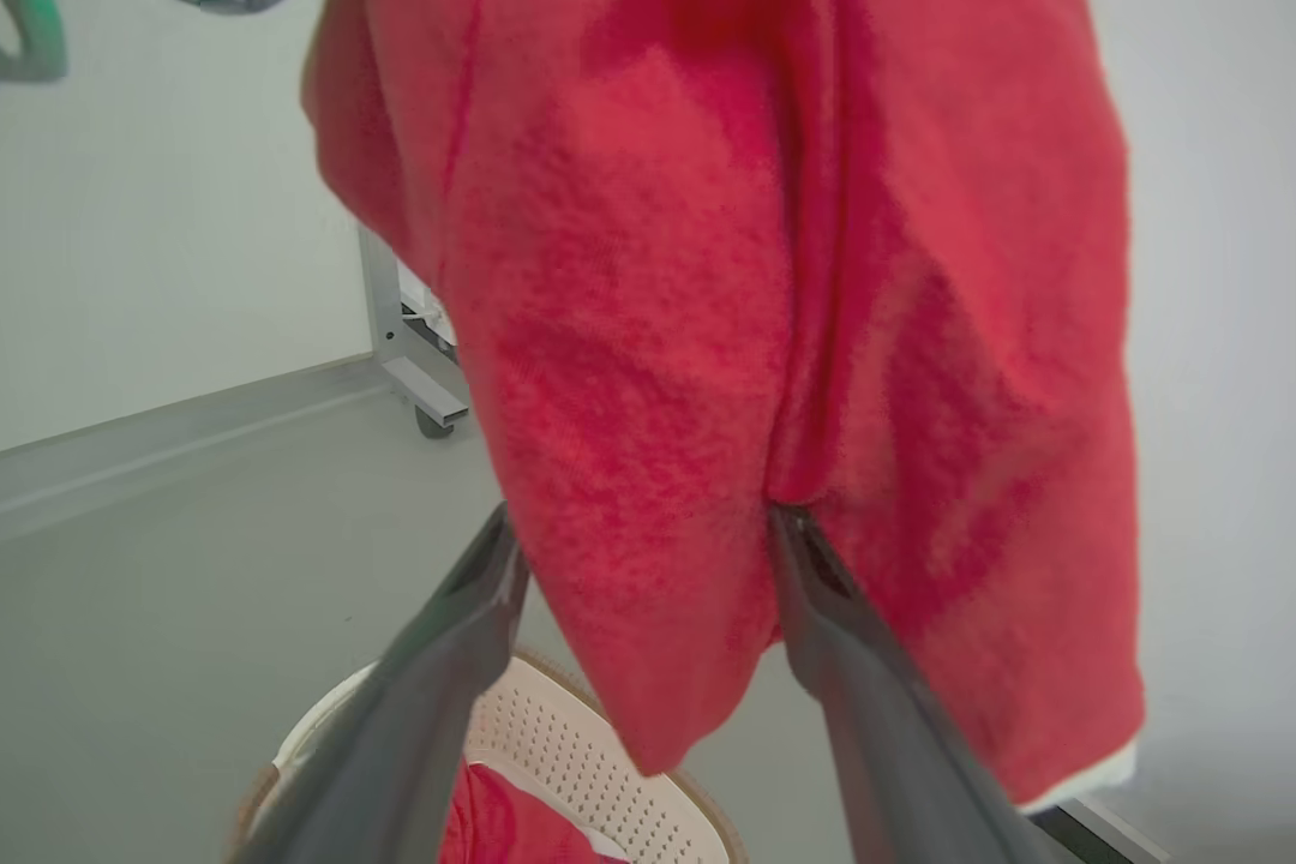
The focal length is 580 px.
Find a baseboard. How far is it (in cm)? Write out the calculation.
Position in the image: (13, 481)
Opposite edges: (123, 417), (143, 485)
Size in the image = √((143 − 123)² + (485 − 417)²) = 71 px
Real size ≈ 6.5 cm
Depth = focal length × real size / size in the image = 580 × 6.5 / 71 = 53.1 cm
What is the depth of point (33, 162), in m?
0.412
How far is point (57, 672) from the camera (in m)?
0.387
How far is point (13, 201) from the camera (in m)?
0.413
